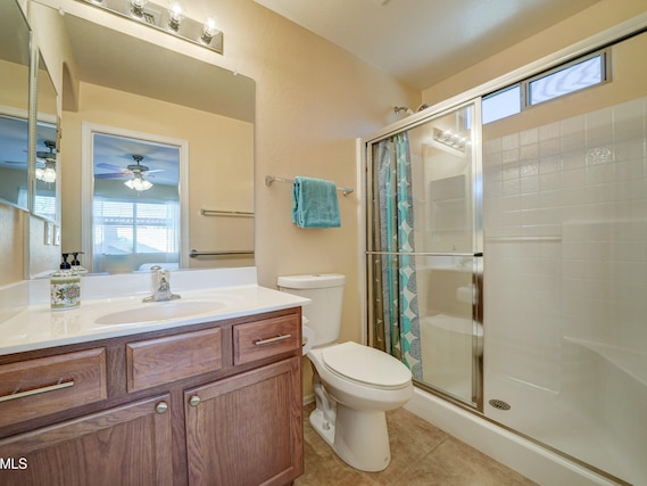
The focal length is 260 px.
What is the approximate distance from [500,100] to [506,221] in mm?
859

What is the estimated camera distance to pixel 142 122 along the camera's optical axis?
1.15 meters

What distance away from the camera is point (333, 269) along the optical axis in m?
1.85

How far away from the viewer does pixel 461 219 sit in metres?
1.71

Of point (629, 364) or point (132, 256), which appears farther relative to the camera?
point (629, 364)

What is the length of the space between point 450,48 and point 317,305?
210 cm

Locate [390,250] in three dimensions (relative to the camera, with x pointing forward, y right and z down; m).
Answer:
(1.94, 0.48, 0.06)

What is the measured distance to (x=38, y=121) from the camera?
2.86 ft

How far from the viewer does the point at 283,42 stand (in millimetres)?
1625

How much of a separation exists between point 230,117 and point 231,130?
0.07 metres

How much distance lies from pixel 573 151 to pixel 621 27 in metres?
0.83

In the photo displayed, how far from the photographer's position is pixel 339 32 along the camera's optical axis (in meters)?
1.78

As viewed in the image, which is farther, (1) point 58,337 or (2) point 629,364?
(2) point 629,364

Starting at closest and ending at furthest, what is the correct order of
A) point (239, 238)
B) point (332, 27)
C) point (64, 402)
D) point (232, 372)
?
1. point (64, 402)
2. point (232, 372)
3. point (239, 238)
4. point (332, 27)

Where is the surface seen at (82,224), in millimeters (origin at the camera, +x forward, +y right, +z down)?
(1026, -1019, -77)

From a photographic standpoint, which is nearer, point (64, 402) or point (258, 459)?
point (64, 402)

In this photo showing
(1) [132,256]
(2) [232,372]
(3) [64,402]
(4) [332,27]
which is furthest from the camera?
(4) [332,27]

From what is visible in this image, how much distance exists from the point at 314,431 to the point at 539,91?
2341 mm

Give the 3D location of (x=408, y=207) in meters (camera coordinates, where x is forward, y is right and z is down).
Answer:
(1.89, 0.60, -0.25)

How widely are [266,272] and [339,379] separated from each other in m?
0.70

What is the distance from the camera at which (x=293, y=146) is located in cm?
166

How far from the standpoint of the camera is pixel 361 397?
3.75 feet

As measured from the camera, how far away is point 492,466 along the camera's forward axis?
51.7 inches
